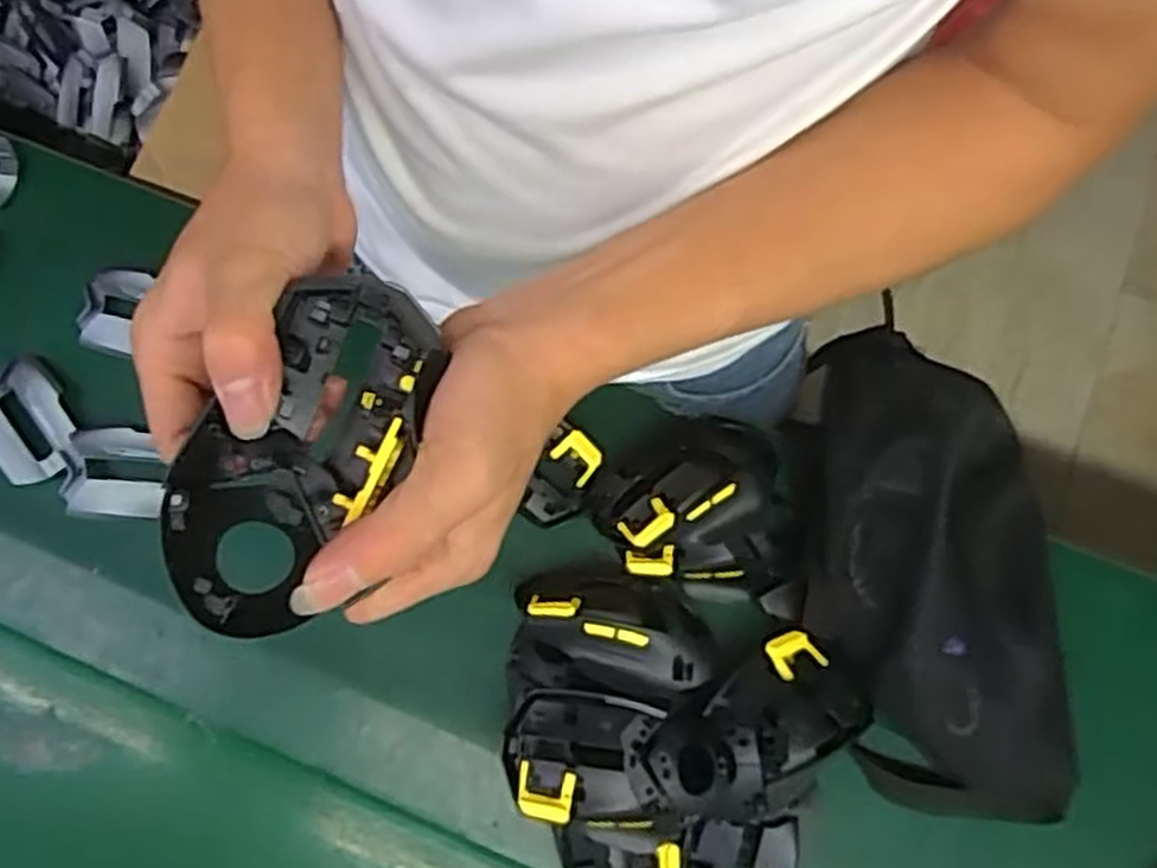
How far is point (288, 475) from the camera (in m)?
0.29
